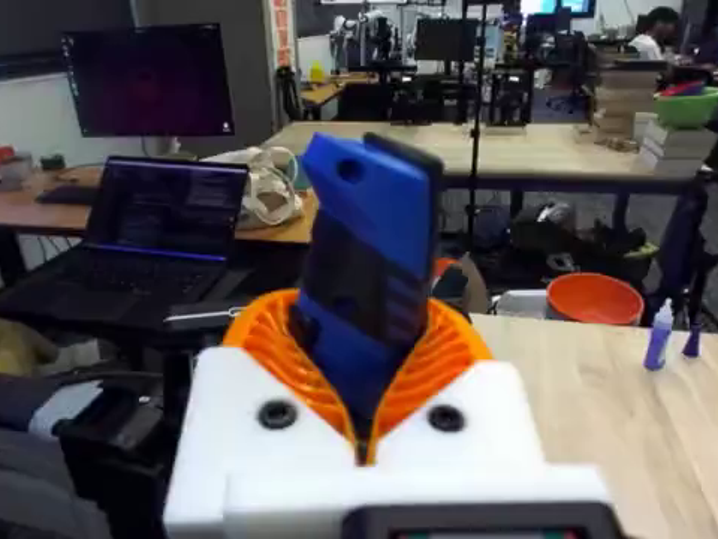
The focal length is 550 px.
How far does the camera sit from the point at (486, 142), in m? 2.553
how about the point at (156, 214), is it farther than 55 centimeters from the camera Yes
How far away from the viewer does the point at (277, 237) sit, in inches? 51.9
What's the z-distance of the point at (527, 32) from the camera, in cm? 478.6
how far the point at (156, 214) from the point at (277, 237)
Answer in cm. 36.3
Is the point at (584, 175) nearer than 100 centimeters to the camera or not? No
